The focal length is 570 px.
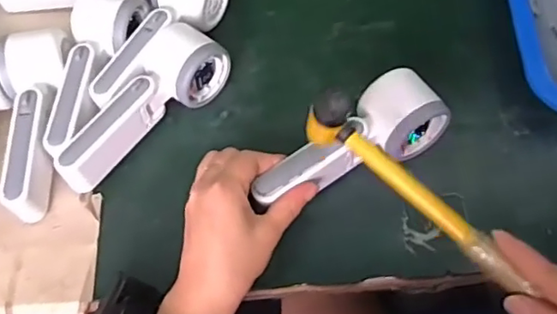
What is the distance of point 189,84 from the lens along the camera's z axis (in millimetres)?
481

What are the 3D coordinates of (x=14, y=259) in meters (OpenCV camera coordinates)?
(-0.203, 0.079, 0.443)

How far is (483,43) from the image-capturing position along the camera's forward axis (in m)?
0.55

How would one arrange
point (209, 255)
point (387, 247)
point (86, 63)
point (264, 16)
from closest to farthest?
1. point (209, 255)
2. point (387, 247)
3. point (86, 63)
4. point (264, 16)

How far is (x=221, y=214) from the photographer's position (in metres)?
0.39

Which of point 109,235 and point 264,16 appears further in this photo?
point 264,16

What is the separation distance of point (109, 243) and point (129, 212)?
1.15 inches

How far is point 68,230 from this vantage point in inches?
17.83

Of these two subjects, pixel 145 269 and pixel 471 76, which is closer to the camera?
pixel 145 269

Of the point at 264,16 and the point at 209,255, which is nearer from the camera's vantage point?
the point at 209,255

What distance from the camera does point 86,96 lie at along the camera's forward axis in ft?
1.56

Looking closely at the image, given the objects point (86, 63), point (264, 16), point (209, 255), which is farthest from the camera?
point (264, 16)

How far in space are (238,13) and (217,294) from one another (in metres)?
0.30

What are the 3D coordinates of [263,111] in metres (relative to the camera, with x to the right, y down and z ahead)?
(-0.013, -0.041, 0.513)

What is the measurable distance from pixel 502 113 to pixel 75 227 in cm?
36.9

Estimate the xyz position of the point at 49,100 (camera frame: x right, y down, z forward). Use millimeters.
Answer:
(-187, -46, 469)

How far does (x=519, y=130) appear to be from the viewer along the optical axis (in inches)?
19.11

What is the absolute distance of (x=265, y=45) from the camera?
54.6 centimetres

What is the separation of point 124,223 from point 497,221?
0.29m

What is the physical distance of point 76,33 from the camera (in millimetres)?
506

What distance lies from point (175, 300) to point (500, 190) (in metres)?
0.27

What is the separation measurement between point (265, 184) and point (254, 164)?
1.7 cm

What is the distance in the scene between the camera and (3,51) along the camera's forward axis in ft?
1.56
